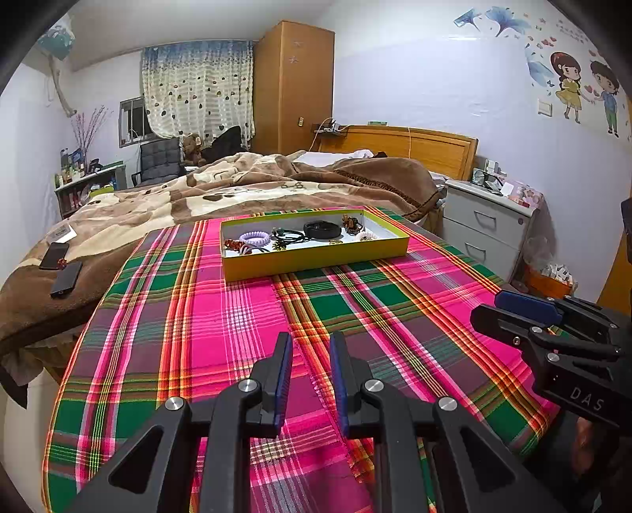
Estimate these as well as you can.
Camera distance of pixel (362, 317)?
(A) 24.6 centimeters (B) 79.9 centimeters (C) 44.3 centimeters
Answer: A
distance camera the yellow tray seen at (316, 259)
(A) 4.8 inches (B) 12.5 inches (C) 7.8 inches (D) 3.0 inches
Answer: B
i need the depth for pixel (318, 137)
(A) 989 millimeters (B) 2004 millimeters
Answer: B
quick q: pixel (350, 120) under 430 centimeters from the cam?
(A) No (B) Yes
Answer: B
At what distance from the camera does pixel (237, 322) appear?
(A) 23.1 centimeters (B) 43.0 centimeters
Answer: A
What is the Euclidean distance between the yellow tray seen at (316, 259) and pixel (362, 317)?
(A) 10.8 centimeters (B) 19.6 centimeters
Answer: A
